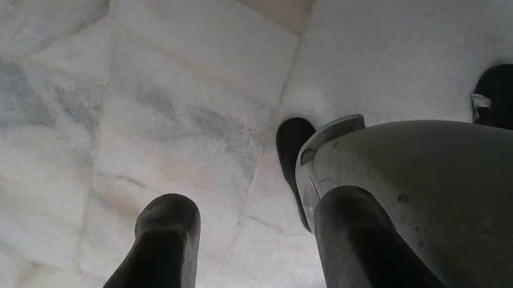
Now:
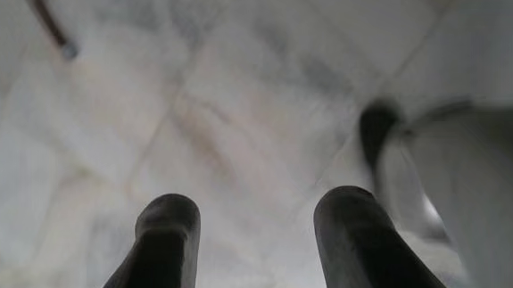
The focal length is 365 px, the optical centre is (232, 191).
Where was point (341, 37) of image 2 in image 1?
[217, 82]
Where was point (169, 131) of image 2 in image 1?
[96, 208]
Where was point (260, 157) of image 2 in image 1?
hidden
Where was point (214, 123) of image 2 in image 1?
[132, 191]
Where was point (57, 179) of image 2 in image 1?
[15, 277]
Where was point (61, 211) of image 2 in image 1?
out of view
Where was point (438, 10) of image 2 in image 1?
[296, 33]
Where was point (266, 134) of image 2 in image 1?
[181, 187]
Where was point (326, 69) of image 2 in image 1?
[214, 114]
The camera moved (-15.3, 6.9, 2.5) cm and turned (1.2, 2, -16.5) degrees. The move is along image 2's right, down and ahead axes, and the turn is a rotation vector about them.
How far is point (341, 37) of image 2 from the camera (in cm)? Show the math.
Same point in image 1: (217, 82)
Lens distortion: small
Corrected for the turn = (217, 82) rotated by (-1.2, -2, 16.5) degrees = (235, 89)
Parallax in x = 235 - 341 = -106 px
Pixels from centre = 235 - 232 = 3 px
Depth = (focal length · move right - pixels from centre · move ahead) / parallax = (365 · (-15.3) - 3 · 2.5) / (-106) = (-5584.5 - 7.5) / (-106) = -5592 / (-106) = 52.8 cm
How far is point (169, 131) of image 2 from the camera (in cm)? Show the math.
Same point in image 1: (96, 208)
Lens distortion: small
Corrected for the turn = (96, 208) rotated by (-1.2, -2, 16.5) degrees = (81, 174)
Parallax in x = 81 - 169 = -88 px
Pixels from centre = 81 - 232 = -151 px
Depth = (focal length · move right - pixels from centre · move ahead) / parallax = (365 · (-15.3) - (-151) · 2.5) / (-88) = (-5584.5 - (-377.5)) / (-88) = -5207 / (-88) = 59.2 cm
